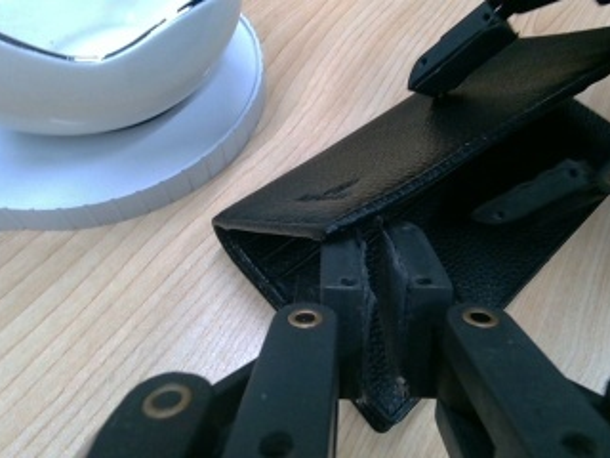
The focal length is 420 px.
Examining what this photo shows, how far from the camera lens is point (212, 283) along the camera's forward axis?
0.17m

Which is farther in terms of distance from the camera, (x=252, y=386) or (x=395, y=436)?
(x=395, y=436)

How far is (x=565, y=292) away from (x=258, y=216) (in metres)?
0.13

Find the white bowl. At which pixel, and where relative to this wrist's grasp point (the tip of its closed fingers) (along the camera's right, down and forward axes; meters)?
(65,58), offset (-0.086, -0.058, 0.013)

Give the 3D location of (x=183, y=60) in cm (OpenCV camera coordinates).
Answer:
(-4.3, -6.0, 14.9)

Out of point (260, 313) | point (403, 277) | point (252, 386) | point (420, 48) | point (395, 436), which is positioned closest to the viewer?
point (252, 386)

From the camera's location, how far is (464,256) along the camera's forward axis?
170mm

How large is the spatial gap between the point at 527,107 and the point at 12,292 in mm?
189

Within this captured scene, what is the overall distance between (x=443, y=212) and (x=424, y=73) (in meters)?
0.06

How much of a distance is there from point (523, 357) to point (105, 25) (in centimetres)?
24.0

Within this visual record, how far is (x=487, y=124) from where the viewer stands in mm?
111

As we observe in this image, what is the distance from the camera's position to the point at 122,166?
0.18 metres

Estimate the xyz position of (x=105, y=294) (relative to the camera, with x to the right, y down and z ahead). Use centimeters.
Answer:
(-7.7, 2.5, 16.3)

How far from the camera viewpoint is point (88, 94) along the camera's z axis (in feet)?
0.45

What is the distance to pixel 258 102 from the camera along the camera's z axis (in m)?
0.21

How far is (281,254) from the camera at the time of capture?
0.16 metres

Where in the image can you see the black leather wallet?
[416,151]

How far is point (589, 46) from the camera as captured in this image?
0.14m

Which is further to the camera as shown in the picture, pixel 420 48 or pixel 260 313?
pixel 420 48
